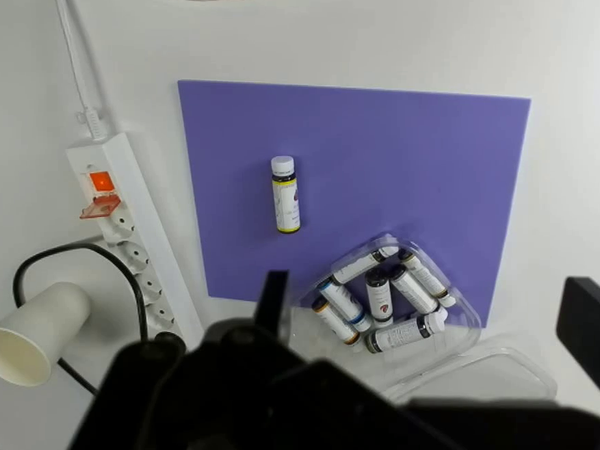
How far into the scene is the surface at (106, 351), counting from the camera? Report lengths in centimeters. The surface at (106, 351) sits about 71.5 cm away.
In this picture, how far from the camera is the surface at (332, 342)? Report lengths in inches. That's 24.1 in.
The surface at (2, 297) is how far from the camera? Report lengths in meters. Its depth is about 0.705 m.
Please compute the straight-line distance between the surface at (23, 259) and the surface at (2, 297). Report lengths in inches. Just about 3.4 in.
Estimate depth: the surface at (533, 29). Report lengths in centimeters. 40.3 cm, roughly.
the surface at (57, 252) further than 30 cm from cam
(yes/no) Yes
